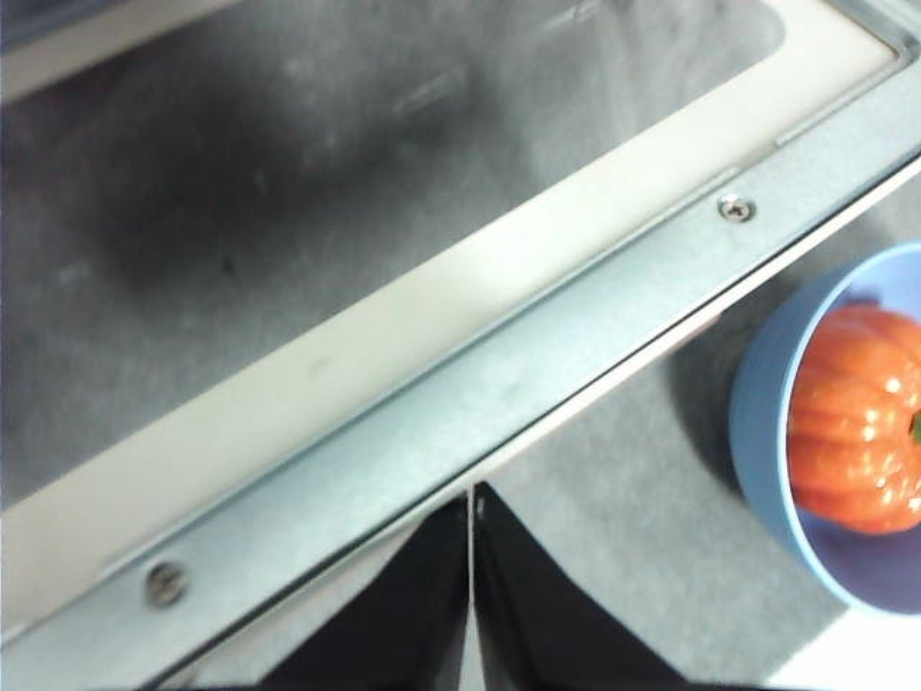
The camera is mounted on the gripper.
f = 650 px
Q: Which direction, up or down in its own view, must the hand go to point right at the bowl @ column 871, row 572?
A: down
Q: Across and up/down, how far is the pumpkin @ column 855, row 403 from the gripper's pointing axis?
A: right: 130 millimetres / down: 26 millimetres
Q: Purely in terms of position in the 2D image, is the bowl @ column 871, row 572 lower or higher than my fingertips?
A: lower
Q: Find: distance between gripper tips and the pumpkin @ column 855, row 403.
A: around 165 millimetres
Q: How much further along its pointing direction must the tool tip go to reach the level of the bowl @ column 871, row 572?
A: around 102 millimetres
